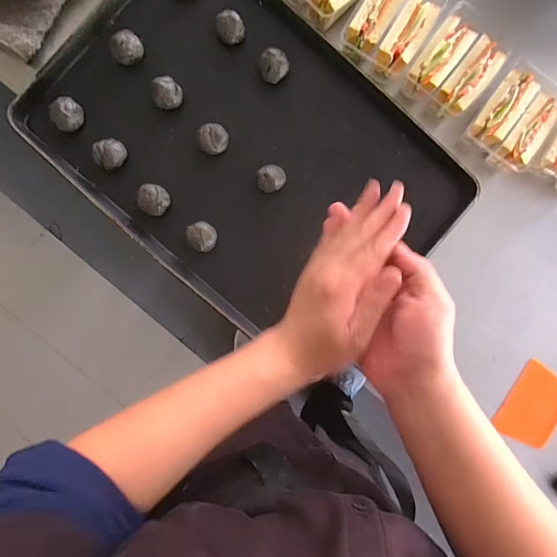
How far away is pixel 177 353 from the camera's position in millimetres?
1408

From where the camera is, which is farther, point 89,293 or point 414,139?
point 89,293

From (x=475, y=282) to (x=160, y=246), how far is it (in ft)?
1.628

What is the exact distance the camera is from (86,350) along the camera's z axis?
4.446 feet

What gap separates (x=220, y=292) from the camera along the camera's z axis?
605 millimetres

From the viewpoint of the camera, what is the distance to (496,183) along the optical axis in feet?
1.993

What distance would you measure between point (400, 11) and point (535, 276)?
0.452 m

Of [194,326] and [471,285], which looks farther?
[194,326]

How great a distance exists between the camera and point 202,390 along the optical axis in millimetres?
352

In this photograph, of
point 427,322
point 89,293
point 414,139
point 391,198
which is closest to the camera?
point 427,322

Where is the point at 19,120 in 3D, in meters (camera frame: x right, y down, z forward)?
(-0.374, -0.228, 0.574)

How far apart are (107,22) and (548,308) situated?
81.8 centimetres

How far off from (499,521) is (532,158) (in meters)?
0.495

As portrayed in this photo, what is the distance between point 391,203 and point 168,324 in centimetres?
117.3

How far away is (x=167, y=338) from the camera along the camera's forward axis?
1403 mm

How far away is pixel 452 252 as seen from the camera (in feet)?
2.009

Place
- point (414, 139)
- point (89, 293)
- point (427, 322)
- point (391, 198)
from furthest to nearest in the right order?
point (89, 293) > point (414, 139) > point (391, 198) > point (427, 322)

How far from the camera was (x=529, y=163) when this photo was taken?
582 millimetres

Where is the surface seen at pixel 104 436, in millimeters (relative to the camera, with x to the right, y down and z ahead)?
(-143, 130, 326)

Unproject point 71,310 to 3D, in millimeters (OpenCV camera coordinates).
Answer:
(-708, 109, 1360)

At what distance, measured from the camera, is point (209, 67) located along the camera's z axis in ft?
1.978

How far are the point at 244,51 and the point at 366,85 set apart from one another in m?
0.192

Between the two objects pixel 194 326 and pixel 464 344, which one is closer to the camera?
pixel 464 344
